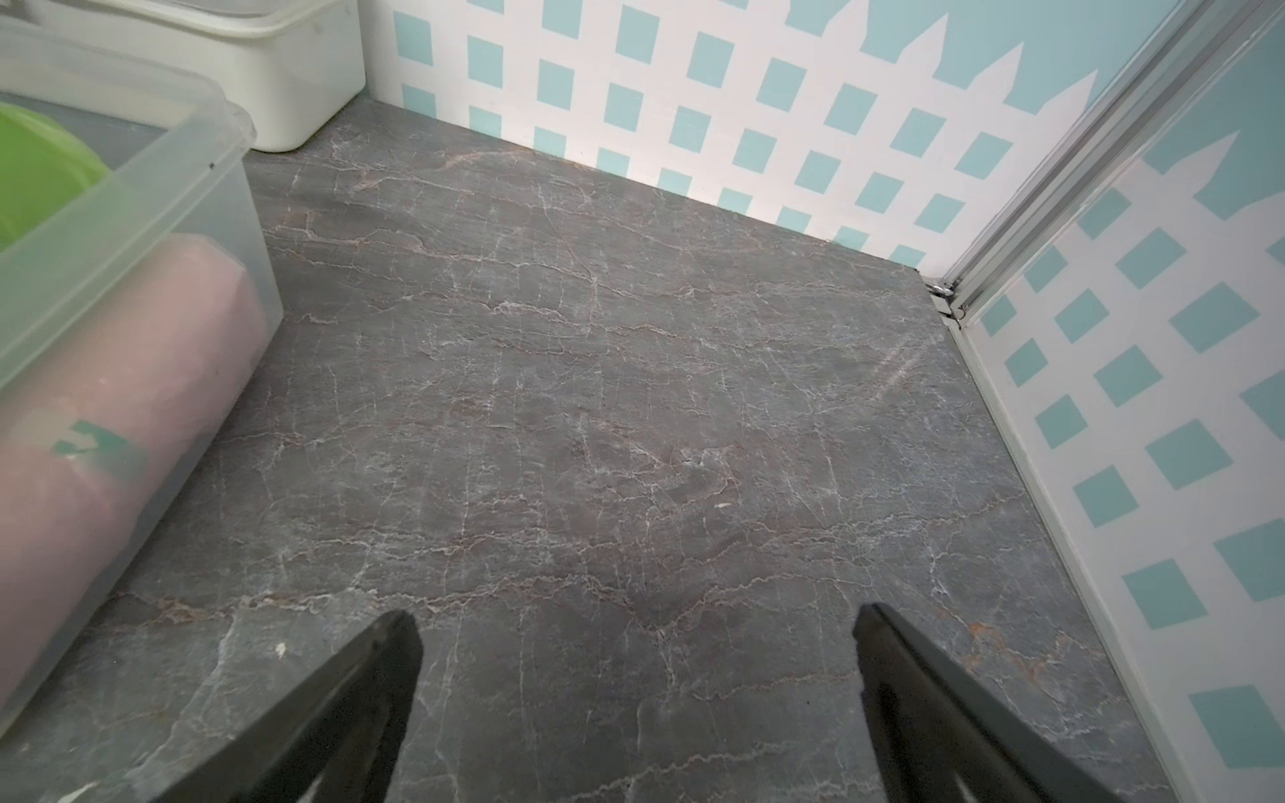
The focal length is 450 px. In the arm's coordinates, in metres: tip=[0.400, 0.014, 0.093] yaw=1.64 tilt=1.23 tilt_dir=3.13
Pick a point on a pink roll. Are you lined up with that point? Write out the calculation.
Pink roll: at (140, 380)
Where the gripper would land if lowered straight down: (579, 722)
Offset right in the image ≈ -0.156 m
Offset up in the image ≈ 0.071 m
Image right, in the arm's axes = (cos(yaw), sin(yaw)) = (cos(1.64), sin(1.64)) = (-0.069, 0.998)
Image up, in the arm's axes = (-sin(yaw), cos(yaw)) = (-0.998, -0.069)
Move = offset right * image right + offset up * image up = -0.156 * (-0.069, 0.998) + 0.071 * (-0.998, -0.069) = (-0.060, -0.161) m
Target = tip + move = (0.400, 0.014) + (-0.060, -0.161) = (0.340, -0.147) m
Distance to move = sqrt((-0.060)^2 + (-0.161)^2) = 0.172 m
Lined up (within 0.02 m)? 0.172 >= 0.02, so no
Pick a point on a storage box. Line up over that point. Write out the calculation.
Storage box: at (140, 302)
Where the gripper would land if lowered straight down: (579, 722)
Offset right in the image ≈ -0.169 m
Offset up in the image ≈ 0.095 m
Image right, in the arm's axes = (cos(yaw), sin(yaw)) = (cos(1.64), sin(1.64)) = (-0.069, 0.998)
Image up, in the arm's axes = (-sin(yaw), cos(yaw)) = (-0.998, -0.069)
Move = offset right * image right + offset up * image up = -0.169 * (-0.069, 0.998) + 0.095 * (-0.998, -0.069) = (-0.083, -0.175) m
Target = tip + move = (0.400, 0.014) + (-0.083, -0.175) = (0.317, -0.161) m
Distance to move = sqrt((-0.083)^2 + (-0.175)^2) = 0.194 m
Lined up before the move (within 0.02 m)? 0.194 >= 0.02, so no
